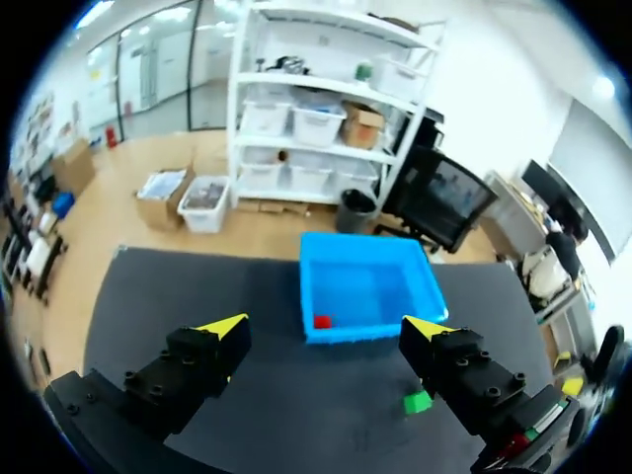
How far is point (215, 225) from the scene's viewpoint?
4.110ft

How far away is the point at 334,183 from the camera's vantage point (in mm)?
1463

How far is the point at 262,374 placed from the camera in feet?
0.78

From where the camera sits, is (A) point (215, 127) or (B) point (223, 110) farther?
(A) point (215, 127)

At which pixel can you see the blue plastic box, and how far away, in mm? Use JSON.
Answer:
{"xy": [368, 296], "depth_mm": 361}

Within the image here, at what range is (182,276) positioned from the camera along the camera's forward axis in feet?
0.97

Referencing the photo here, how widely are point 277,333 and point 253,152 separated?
136.4cm

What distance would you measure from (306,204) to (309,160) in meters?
0.34

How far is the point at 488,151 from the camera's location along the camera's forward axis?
168.5 cm

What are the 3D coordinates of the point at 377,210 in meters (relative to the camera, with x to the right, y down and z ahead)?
(0.420, -0.246, 1.615)

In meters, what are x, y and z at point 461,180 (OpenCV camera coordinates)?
(0.675, -0.304, 0.838)

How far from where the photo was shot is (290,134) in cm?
117.2

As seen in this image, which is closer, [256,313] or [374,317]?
[256,313]

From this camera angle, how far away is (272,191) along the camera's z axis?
1.42 meters

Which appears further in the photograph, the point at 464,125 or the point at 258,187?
the point at 464,125

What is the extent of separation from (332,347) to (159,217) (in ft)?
4.73

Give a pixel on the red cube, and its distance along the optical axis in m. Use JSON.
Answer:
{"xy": [322, 322], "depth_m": 0.281}

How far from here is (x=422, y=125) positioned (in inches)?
53.89

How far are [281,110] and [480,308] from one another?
1284mm
